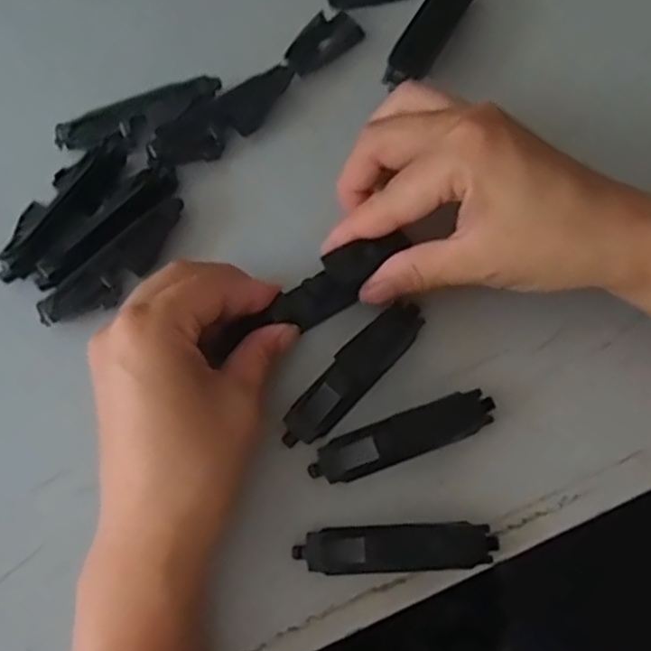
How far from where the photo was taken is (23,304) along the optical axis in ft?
1.057

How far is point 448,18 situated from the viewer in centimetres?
37.2

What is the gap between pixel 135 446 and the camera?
0.241 m

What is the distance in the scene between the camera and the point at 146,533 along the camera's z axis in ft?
0.769

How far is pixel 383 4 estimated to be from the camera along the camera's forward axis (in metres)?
0.373

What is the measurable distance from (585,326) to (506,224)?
3.14 inches

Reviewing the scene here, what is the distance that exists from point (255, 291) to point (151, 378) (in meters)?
0.072

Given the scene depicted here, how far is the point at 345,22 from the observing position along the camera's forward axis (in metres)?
0.371

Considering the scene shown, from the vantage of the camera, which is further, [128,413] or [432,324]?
[432,324]

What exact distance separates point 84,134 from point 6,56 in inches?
3.32

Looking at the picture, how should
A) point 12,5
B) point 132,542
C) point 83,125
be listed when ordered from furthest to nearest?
point 12,5 > point 83,125 > point 132,542

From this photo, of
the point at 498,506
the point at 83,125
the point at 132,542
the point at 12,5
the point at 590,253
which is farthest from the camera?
the point at 12,5

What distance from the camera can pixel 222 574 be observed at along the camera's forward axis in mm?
295

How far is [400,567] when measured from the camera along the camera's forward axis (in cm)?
29.4

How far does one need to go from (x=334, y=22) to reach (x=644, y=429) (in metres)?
0.243

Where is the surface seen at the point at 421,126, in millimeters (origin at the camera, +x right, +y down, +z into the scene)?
(38, -80, 301)

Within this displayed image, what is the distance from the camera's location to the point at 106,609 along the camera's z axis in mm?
232

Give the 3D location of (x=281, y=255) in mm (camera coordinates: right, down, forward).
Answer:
(-23, -34, 360)

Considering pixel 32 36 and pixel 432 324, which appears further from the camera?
pixel 32 36

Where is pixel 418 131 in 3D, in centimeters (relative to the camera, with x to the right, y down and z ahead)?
(3.7, -7.8, 30.0)

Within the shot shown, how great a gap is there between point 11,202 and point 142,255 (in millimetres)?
70

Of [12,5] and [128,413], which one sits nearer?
[128,413]

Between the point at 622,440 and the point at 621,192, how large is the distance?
0.344 feet
